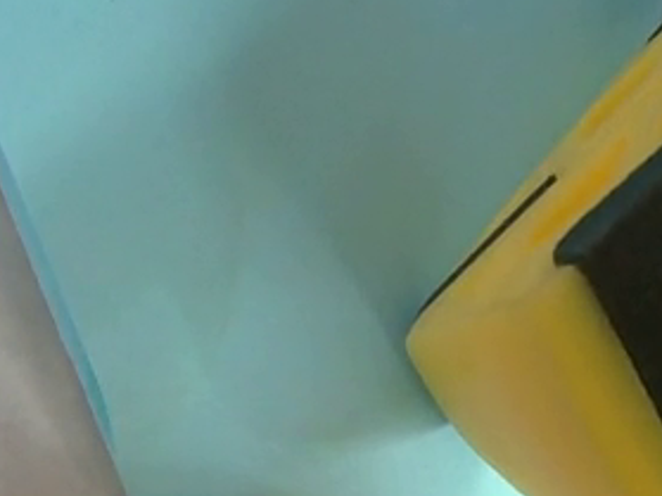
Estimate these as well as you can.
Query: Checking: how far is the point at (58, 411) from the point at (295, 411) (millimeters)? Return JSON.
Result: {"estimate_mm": 21}
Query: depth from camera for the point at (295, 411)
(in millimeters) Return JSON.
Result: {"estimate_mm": 86}
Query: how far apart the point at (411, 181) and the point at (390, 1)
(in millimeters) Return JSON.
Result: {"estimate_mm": 17}
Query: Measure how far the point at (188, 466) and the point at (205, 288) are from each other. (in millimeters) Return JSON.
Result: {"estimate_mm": 16}
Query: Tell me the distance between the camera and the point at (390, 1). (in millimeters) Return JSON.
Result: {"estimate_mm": 90}
